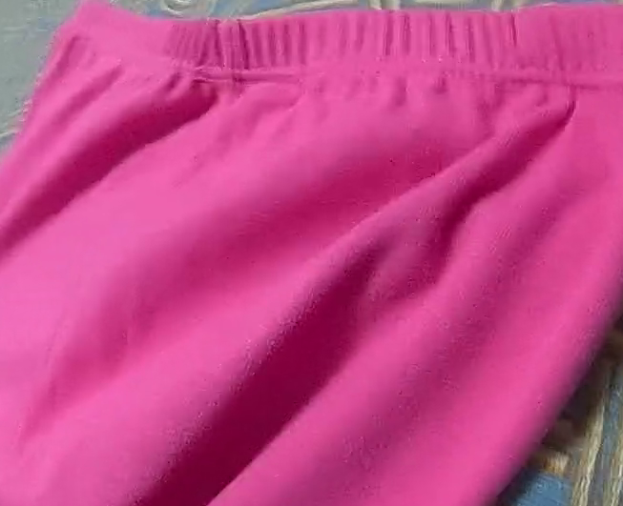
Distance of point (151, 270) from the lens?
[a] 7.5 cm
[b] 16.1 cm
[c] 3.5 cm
b
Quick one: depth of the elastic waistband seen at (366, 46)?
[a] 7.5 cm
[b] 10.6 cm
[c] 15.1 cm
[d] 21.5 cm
c
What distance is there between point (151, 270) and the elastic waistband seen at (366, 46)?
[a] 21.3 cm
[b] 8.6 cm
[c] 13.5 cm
b
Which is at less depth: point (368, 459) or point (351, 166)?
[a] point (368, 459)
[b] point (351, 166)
a
